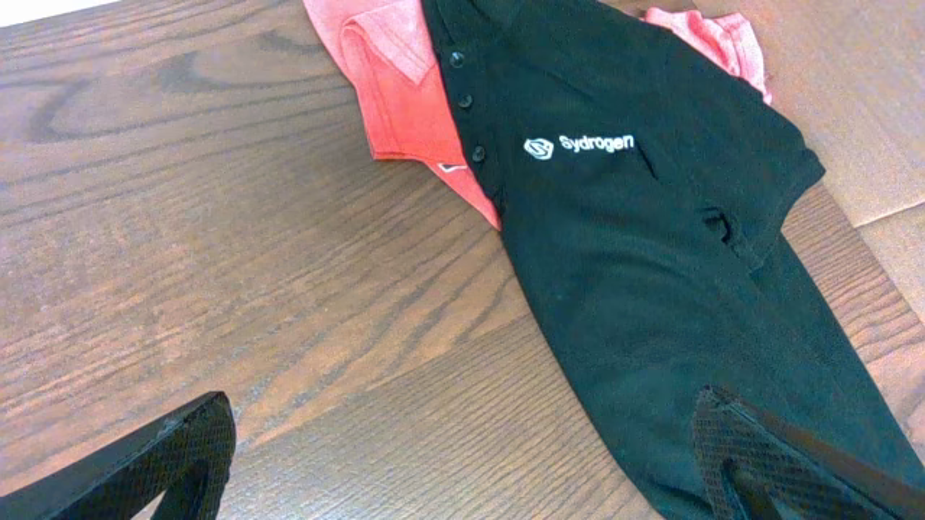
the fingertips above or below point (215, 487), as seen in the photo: above
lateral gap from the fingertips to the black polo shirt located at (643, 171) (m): right 0.139
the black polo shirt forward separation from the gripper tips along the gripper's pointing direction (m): 0.280
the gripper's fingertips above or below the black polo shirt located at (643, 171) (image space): below
